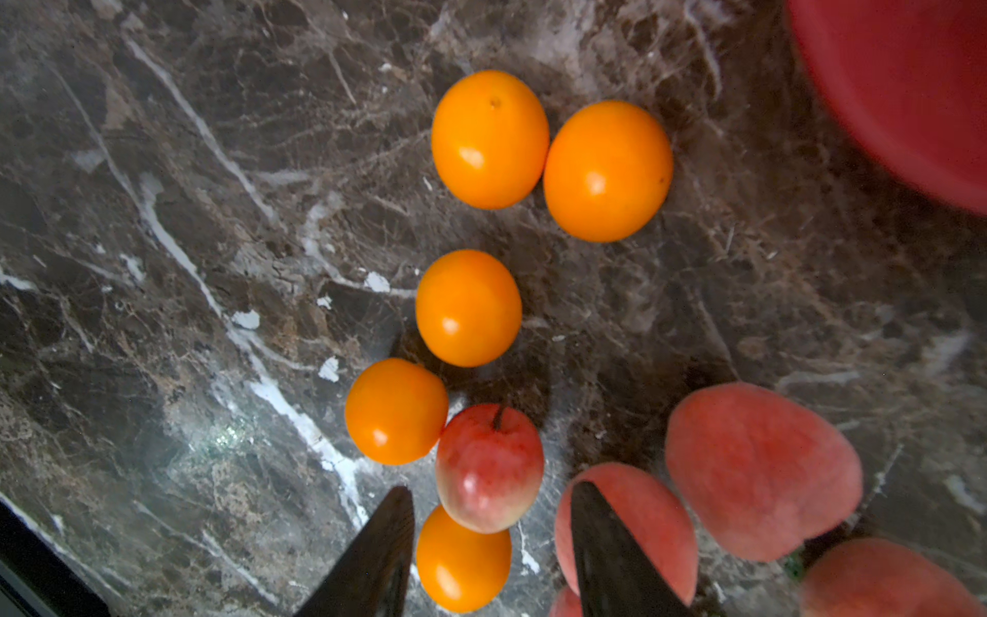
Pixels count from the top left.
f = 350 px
Operator: In the camera on the hand, the red fruit @ (491, 457) is how much up or down from the gripper center line, in m? Answer in a sentence.
Robot: Go 0.005 m up.
Operator: How far should the end effector advance along its axis to be level with the red fruit @ (491, 457), in m? Tell me briefly.
Robot: Close to 0.010 m.
